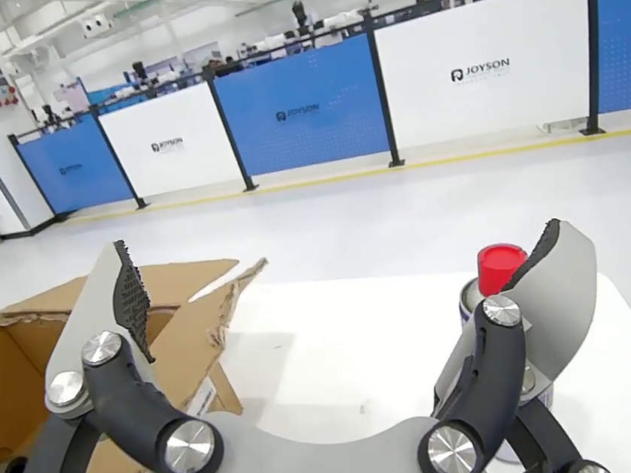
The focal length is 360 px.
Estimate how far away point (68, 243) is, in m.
3.562
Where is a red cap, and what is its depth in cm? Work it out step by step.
Pixel: (500, 261)
Edge pixels: (478, 286), (511, 244)
Apparent size = √((511 − 478)² + (286 − 244)²) = 53 px
Physical size ≈ 3.8 cm
Distance = focal length × physical size / apparent size = 360 × 3.8 / 53 = 25.8 cm
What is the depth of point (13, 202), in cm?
392.3
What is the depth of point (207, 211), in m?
3.385
